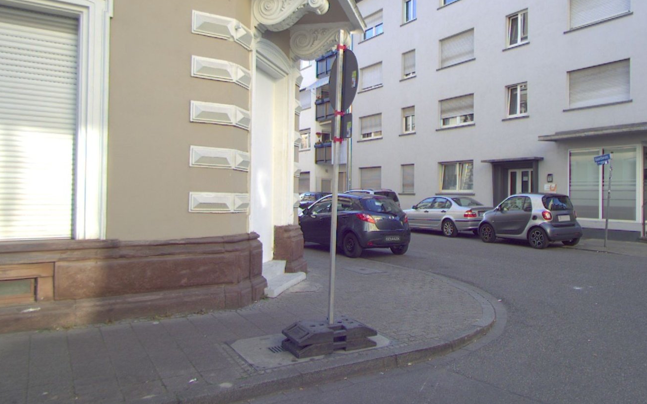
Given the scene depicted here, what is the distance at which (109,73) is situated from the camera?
18.2 feet

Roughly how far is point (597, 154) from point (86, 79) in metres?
13.4

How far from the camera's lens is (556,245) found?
13.4 metres

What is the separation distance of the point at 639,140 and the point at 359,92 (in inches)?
612

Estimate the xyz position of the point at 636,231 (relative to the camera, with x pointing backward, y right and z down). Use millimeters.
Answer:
(-14799, 9823, 908)

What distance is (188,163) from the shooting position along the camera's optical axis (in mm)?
6027

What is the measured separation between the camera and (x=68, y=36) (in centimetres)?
565

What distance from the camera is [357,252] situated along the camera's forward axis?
1184 cm

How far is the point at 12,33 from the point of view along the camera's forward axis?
5.38 m

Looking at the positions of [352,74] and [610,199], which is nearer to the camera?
[352,74]

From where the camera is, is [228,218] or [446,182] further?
[446,182]

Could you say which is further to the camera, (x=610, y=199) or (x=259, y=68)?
(x=610, y=199)

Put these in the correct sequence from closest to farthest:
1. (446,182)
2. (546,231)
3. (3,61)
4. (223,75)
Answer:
(3,61) < (223,75) < (546,231) < (446,182)

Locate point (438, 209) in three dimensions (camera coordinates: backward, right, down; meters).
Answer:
(-17.30, 4.14, 0.26)

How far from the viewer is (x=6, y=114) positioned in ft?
17.5

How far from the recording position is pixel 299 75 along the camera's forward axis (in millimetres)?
8794

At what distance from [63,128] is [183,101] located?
133cm

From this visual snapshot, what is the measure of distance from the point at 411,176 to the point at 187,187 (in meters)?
18.7

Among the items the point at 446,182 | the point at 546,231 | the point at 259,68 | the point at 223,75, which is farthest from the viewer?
the point at 446,182

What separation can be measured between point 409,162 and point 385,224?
43.9 ft

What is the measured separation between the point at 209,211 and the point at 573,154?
48.2 ft

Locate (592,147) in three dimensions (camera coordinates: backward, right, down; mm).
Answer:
(-16033, 9159, -1779)

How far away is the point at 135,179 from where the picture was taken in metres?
5.76
